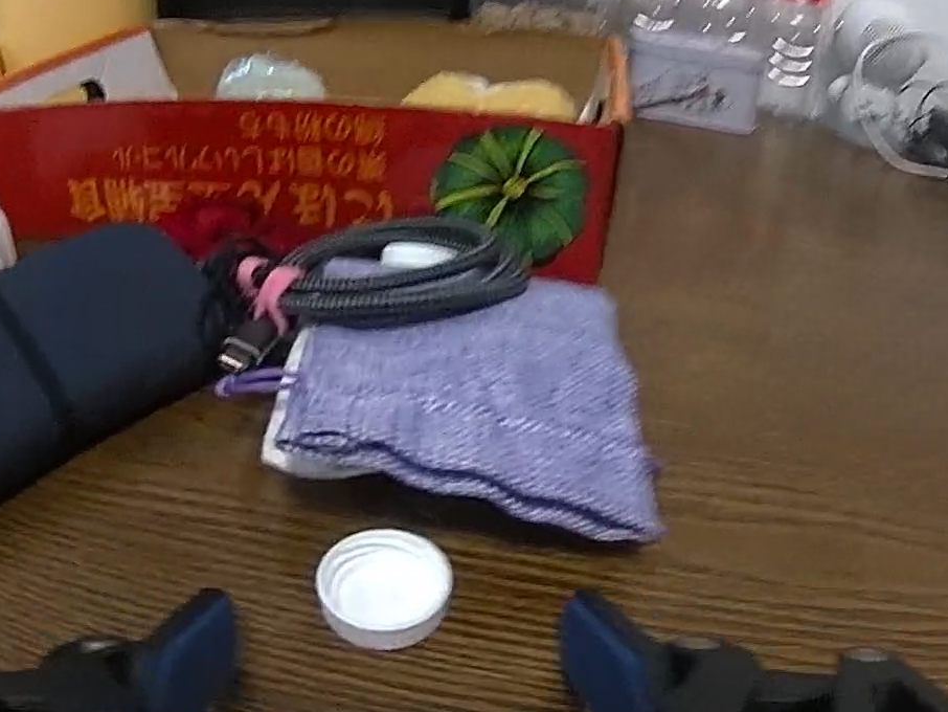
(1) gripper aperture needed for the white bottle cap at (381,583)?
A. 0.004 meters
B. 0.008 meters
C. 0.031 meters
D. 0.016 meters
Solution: C
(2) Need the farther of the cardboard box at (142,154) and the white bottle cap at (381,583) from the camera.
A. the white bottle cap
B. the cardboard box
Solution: B
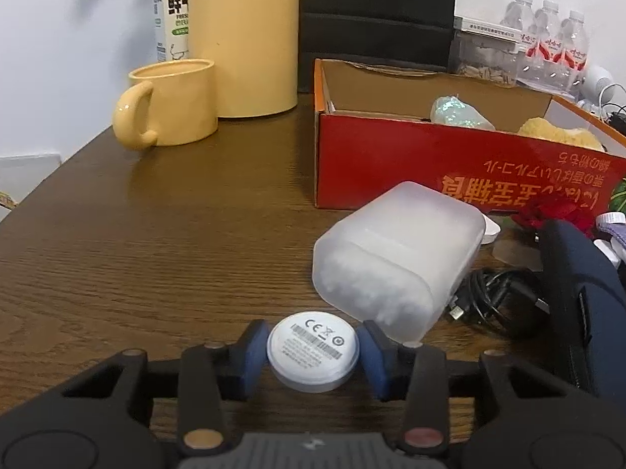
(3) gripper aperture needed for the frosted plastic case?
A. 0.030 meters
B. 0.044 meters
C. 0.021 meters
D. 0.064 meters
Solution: D
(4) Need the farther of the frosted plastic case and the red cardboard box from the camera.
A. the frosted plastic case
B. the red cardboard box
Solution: B
